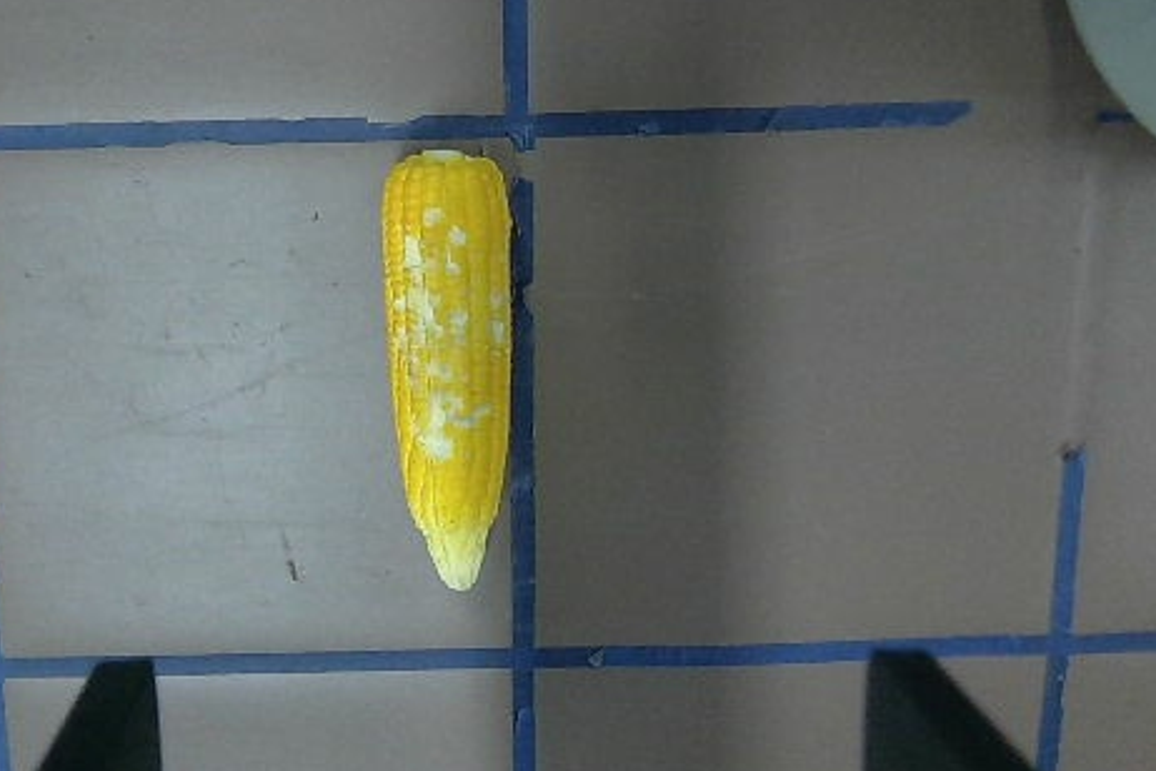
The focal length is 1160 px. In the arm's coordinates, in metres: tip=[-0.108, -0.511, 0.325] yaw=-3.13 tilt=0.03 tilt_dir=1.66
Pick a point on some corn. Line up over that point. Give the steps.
Corn: at (446, 214)
Going straight down, the gripper lands at: (448, 312)
Offset right in the picture ≈ -0.001 m
Offset up in the picture ≈ 0.037 m
Picture right, in the arm's axes = (cos(yaw), sin(yaw)) = (cos(-3.13), sin(-3.13)) = (-1.000, -0.012)
Picture up, in the arm's axes = (-sin(yaw), cos(yaw)) = (0.012, -1.000)
Move = offset right · picture right + offset up · picture up = -0.001 · (-1.000, -0.012) + 0.037 · (0.012, -1.000) = (0.001, -0.037) m
New position = tip + move = (-0.108, -0.511) + (0.001, -0.037) = (-0.107, -0.548) m
Length of the move = √(0.001² + (-0.037)²) = 0.037 m
Lined up to begin with (within 0.02 m)? 0.037 ≥ 0.02, so no
